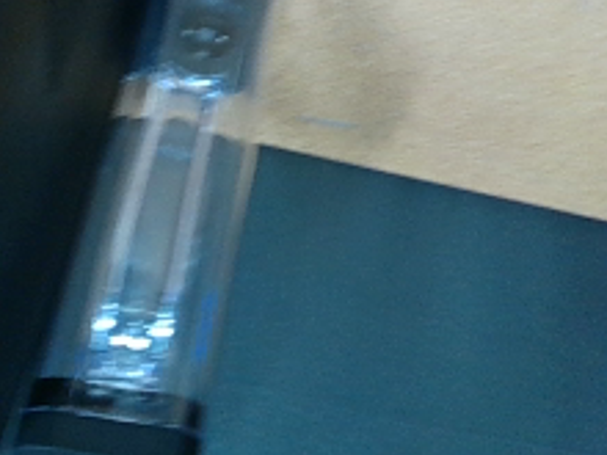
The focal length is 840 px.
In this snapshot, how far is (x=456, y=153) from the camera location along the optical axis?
2.101 ft

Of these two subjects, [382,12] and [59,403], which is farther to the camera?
[382,12]

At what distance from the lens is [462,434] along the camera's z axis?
59.2 centimetres

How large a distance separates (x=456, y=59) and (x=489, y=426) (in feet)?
0.829

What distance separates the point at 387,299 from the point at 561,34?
223 mm

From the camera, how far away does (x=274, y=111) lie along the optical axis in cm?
62.8

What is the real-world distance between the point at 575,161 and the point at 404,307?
0.542 ft

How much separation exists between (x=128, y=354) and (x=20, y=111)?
0.338ft

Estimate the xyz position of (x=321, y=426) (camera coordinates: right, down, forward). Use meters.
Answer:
(0.012, 0.133, 0.574)

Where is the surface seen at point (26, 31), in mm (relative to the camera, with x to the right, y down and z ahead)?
(-89, -63, 267)

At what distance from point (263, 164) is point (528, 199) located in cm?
21.2

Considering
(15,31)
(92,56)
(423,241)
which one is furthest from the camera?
(423,241)

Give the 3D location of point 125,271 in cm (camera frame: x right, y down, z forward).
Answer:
(-6.9, 1.7, 32.6)

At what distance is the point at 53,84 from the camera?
0.318 meters

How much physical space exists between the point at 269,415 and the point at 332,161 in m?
0.209

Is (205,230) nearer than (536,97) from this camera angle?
Yes

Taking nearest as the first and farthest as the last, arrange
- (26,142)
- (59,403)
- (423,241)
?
(26,142), (59,403), (423,241)

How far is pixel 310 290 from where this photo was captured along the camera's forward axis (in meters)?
0.618

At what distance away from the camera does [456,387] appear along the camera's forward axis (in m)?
0.606

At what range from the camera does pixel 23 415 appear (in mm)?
341

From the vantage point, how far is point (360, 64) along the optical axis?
569 millimetres

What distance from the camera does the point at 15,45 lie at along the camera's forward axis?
26.0 centimetres

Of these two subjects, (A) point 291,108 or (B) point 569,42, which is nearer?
(B) point 569,42
